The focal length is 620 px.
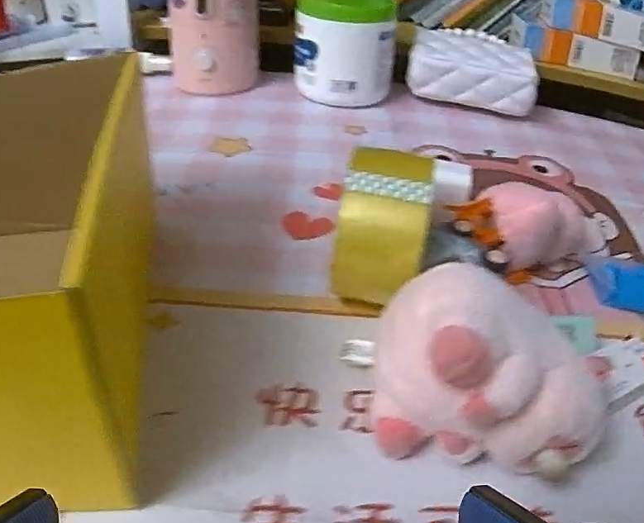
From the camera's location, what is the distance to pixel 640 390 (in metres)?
0.301

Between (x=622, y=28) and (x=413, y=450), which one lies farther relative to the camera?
(x=622, y=28)

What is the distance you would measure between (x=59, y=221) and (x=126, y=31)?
329mm

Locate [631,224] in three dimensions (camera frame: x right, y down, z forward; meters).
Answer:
(0.250, -0.036, 0.456)

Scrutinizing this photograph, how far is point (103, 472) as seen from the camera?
0.701 ft

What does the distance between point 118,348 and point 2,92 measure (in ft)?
0.679

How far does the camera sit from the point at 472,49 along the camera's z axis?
0.574 m

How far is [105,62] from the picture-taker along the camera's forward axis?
0.331m

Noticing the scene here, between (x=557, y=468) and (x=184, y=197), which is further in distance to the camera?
(x=184, y=197)

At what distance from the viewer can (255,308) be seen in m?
0.341

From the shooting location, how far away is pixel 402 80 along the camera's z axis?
0.628 metres

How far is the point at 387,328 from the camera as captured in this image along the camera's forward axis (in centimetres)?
26.0

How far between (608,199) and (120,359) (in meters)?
0.423

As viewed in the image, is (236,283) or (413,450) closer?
(413,450)

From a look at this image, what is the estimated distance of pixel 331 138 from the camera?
1.697ft

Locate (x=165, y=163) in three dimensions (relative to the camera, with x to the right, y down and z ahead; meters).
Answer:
(-0.120, -0.079, 0.470)

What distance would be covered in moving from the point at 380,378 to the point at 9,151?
26.6cm

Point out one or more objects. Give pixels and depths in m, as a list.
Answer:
- tape roll [384,237]: 0.299 m
